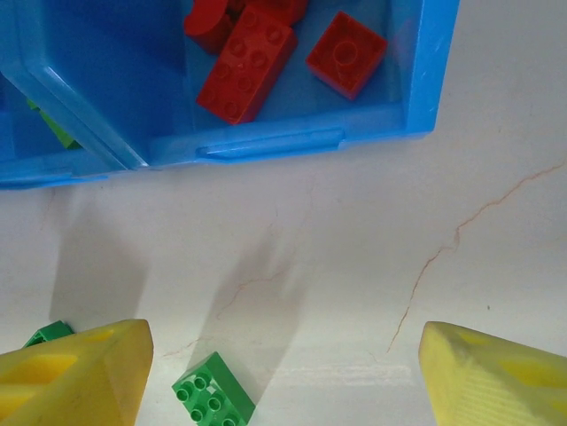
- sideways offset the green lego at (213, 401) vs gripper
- 47mm left
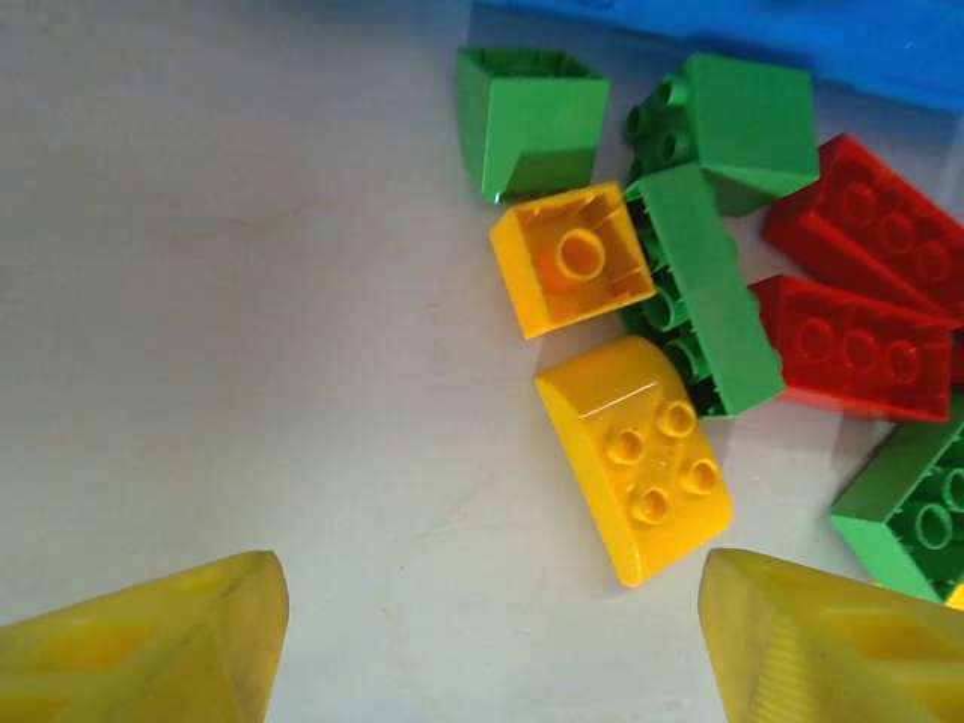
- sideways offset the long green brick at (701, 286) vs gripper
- 52mm right
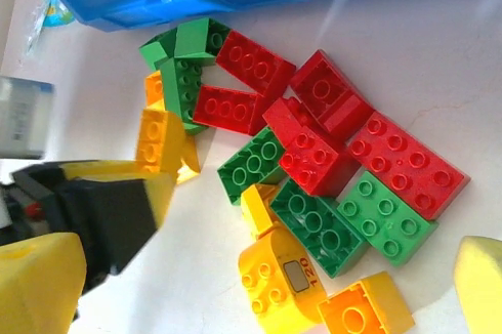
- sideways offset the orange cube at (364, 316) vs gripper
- 50mm right
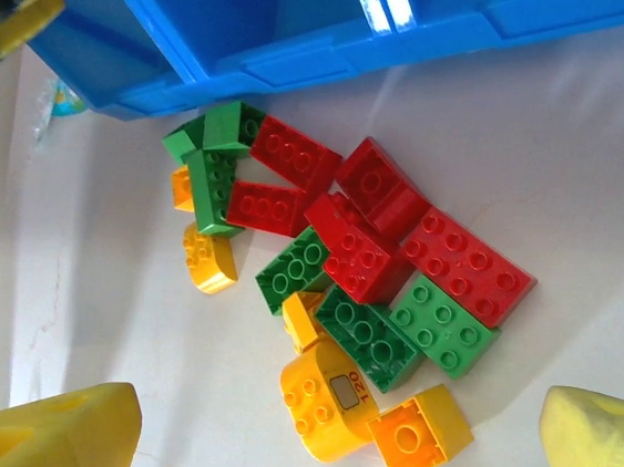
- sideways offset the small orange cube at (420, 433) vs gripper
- 38mm right
